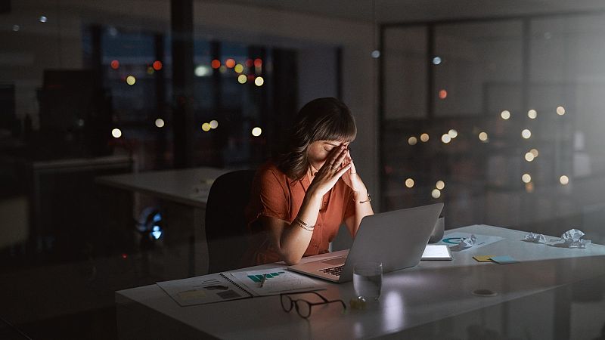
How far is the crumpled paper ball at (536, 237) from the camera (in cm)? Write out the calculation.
Edge pixels: (524, 236), (546, 240)
True size ≈ 7.4 cm
Apparent size = sqrt((546 - 524)^2 + (240 - 236)^2) = 22 px
Focal length ≈ 690 px
Depth = focal length * true size / apparent size = 690 * 7.4 / 22 = 232.1 cm
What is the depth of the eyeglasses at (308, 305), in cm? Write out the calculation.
Edge pixels: (281, 307), (345, 301)
True size ≈ 14.9 cm
Apparent size = sqrt((345 - 281)^2 + (307 - 301)^2) = 64 px
Depth = focal length * true size / apparent size = 690 * 14.9 / 64 = 160.6 cm
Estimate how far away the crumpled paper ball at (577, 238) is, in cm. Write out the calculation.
Edge pixels: (561, 239), (590, 241)
True size ≈ 9.6 cm
Apparent size = sqrt((590 - 561)^2 + (241 - 239)^2) = 29 px
Depth = focal length * true size / apparent size = 690 * 9.6 / 29 = 228.4 cm
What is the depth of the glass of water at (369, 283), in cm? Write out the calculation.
Edge pixels: (367, 262), (367, 300)
True size ≈ 9.1 cm
Apparent size = 300 - 262 = 38 px
Depth = focal length * true size / apparent size = 690 * 9.1 / 38 = 165.2 cm
